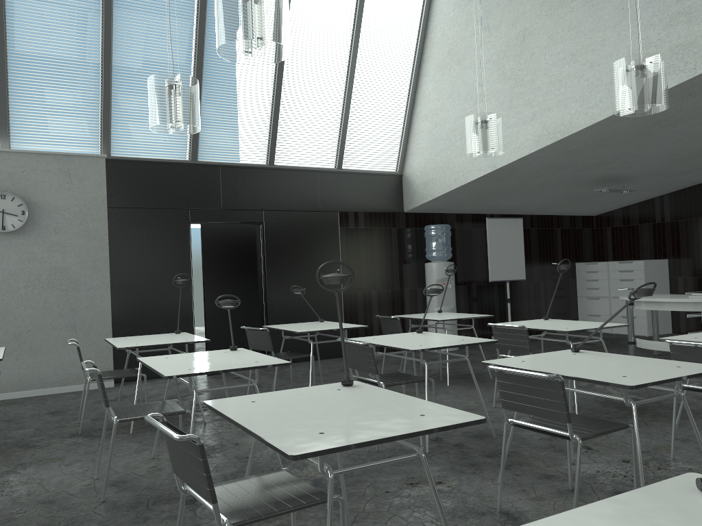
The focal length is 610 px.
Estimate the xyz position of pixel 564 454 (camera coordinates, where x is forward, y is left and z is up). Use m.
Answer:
(3.68, -1.29, -1.16)

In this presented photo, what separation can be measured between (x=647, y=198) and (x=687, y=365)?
7770 mm

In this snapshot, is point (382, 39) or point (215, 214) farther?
point (382, 39)

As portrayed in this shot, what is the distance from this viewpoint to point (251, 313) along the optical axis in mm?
7608

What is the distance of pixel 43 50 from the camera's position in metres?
6.31

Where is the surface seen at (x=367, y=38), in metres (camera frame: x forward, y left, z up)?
(7.96, -0.22, 2.94)

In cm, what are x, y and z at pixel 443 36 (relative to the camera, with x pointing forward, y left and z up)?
(796, -121, 297)

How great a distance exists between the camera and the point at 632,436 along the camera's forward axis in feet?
9.14

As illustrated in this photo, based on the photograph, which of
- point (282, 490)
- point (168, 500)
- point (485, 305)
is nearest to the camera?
point (282, 490)

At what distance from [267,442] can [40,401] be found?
200 inches

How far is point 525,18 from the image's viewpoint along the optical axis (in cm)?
669

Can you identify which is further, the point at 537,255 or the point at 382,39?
the point at 537,255

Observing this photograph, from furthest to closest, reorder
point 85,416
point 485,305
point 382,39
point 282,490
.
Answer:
point 485,305, point 382,39, point 85,416, point 282,490

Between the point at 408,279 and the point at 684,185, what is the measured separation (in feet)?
14.5

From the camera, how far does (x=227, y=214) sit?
7.50m

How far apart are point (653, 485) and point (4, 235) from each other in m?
6.41

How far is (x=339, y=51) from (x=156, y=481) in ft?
19.6

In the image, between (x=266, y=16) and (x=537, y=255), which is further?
(x=537, y=255)

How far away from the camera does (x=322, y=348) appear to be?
26.5ft

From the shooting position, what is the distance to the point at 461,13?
7.65m

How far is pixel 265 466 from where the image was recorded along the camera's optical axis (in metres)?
3.69

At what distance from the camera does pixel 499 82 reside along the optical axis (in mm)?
7037

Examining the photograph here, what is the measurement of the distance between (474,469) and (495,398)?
1.57 meters
